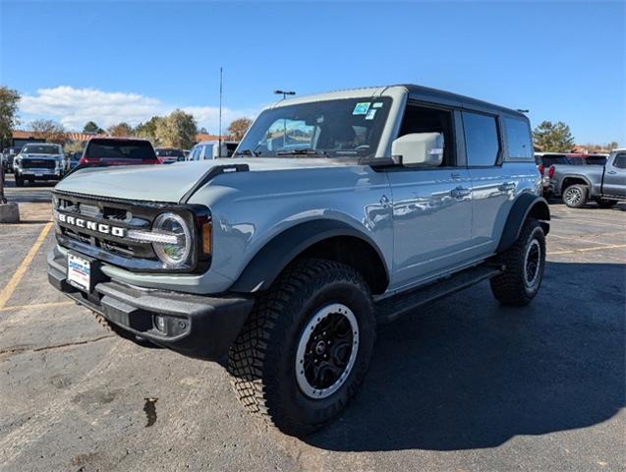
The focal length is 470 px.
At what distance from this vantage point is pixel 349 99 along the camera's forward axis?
3.65 m

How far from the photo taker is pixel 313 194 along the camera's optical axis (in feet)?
8.86

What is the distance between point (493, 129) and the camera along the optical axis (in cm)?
472

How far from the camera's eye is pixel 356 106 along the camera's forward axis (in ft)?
11.6

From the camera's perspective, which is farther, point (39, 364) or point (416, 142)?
point (39, 364)

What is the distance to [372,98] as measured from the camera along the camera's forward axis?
3521mm

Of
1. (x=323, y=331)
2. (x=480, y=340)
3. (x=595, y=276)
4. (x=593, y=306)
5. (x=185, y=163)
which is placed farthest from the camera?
(x=595, y=276)

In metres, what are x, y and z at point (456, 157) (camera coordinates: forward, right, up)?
(4.02, 1.23, 0.67)

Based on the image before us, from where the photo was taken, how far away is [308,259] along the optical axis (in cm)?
272

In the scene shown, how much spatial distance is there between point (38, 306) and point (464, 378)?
4.10 meters

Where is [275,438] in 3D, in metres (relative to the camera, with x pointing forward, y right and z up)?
(2.66, -0.21, -1.14)

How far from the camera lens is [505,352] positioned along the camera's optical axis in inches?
153

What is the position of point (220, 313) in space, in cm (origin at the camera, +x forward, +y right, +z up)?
(220, -43, -36)

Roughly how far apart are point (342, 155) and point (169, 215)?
1480 mm

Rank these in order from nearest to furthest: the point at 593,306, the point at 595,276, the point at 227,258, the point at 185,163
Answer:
the point at 227,258
the point at 185,163
the point at 593,306
the point at 595,276

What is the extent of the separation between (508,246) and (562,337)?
98 cm

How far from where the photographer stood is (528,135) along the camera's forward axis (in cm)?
554

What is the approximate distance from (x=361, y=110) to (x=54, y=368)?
9.67 feet

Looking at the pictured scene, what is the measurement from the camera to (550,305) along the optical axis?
523cm

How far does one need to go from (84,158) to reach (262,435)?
37.0 feet

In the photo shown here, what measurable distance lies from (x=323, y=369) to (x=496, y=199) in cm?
270

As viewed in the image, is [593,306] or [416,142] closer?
[416,142]

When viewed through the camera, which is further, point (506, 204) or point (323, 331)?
point (506, 204)
